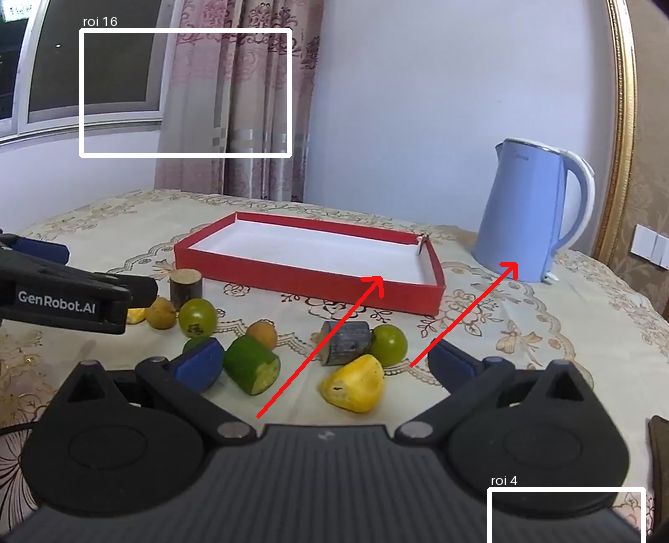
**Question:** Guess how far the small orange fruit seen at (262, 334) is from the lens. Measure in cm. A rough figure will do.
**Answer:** 24

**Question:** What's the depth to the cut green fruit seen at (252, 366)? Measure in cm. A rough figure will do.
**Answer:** 20

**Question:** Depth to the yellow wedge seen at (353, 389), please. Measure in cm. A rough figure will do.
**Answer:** 19

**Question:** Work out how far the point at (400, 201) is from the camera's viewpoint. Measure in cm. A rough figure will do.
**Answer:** 125

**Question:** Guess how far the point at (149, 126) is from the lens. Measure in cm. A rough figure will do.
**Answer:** 96

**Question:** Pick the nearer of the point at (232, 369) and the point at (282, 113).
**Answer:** point at (232, 369)

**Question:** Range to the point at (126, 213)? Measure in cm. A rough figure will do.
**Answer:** 58

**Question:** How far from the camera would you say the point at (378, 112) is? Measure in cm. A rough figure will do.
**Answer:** 119

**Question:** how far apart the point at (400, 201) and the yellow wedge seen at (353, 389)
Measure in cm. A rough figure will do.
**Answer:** 115

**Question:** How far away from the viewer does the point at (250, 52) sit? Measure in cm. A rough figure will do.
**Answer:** 88

